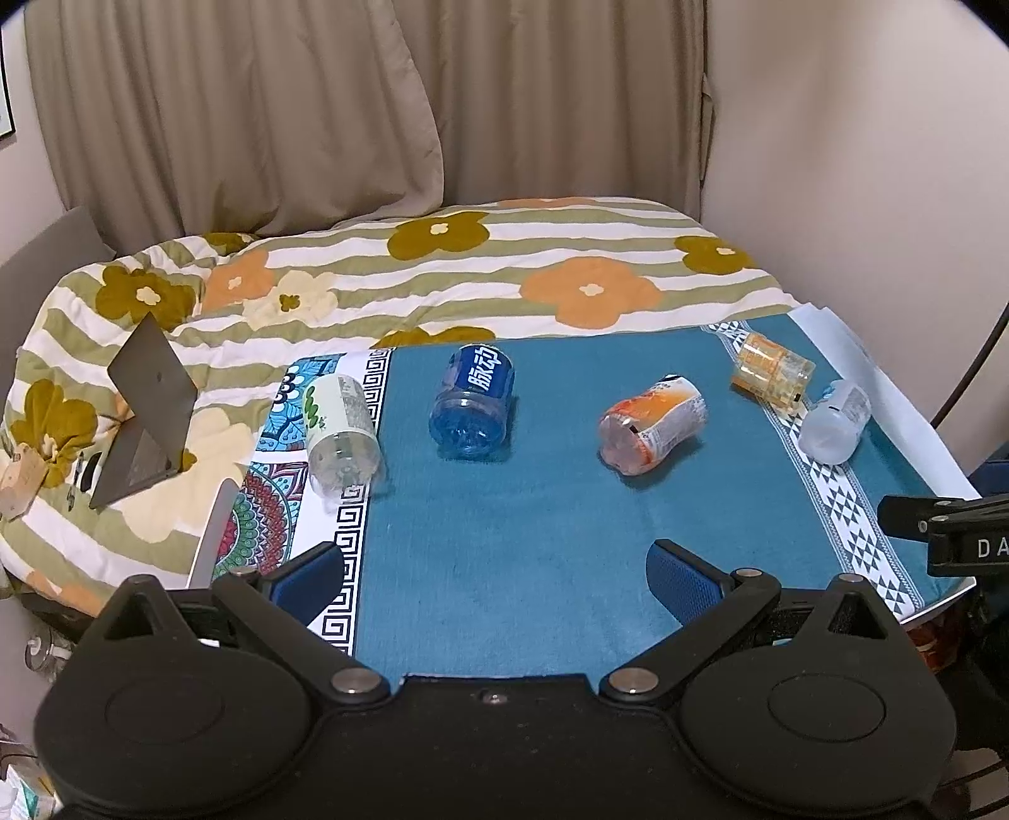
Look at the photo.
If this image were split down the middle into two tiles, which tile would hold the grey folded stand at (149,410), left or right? Left.
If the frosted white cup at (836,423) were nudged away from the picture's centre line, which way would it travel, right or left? Right.
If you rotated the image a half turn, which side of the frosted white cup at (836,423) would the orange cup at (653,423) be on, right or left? Right.
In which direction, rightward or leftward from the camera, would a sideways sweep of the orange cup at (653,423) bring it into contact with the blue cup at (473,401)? Leftward.
